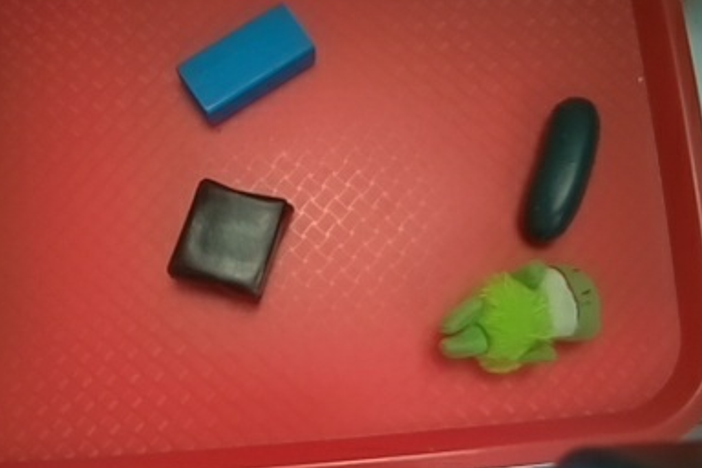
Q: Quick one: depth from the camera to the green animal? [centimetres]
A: 25.8 centimeters.
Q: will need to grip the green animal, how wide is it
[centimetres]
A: 4.2 centimeters.
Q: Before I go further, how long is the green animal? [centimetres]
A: 7.3 centimeters.
